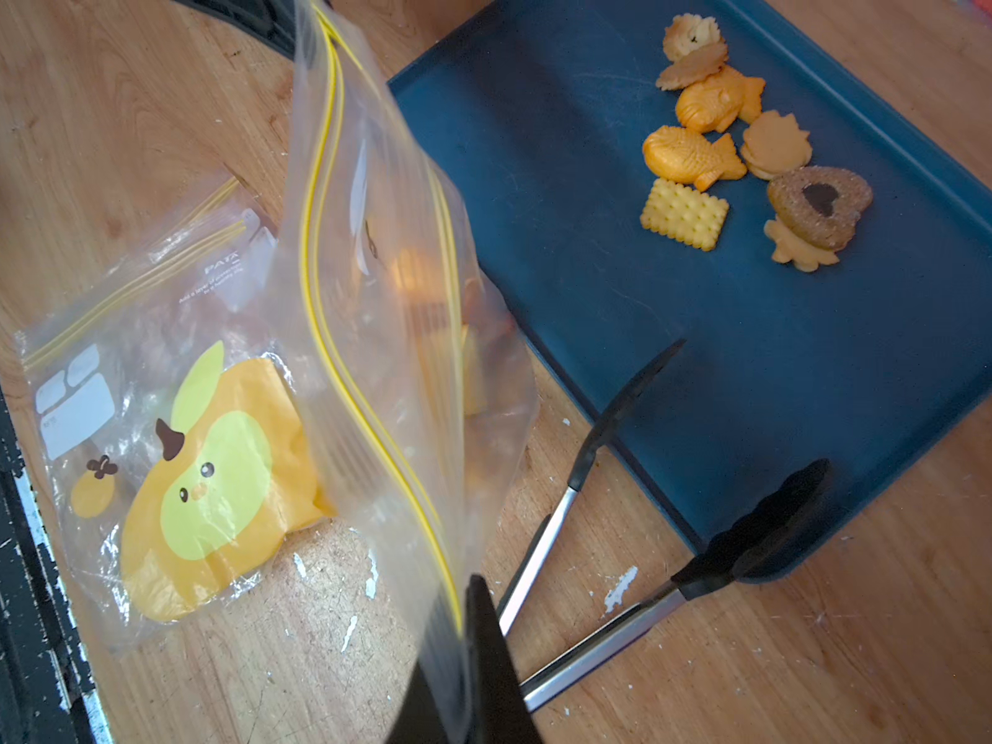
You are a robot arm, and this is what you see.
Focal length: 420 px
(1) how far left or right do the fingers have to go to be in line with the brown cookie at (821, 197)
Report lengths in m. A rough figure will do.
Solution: I'd say 0.21 m to the right.
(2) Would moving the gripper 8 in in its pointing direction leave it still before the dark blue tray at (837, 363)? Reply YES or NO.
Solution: NO
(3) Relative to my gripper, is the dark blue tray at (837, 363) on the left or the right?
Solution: Hmm, right.
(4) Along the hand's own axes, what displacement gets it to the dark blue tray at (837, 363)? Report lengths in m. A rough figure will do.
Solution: Shift 0.22 m to the right, 0.02 m down and 0.16 m forward.
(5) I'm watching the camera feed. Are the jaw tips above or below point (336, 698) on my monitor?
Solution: The jaw tips appear above point (336, 698) in the photo.
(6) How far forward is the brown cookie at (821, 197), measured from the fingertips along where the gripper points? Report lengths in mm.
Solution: 197 mm or so.
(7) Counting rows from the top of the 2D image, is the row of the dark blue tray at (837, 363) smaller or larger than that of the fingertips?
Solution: The row number is smaller for the dark blue tray at (837, 363).
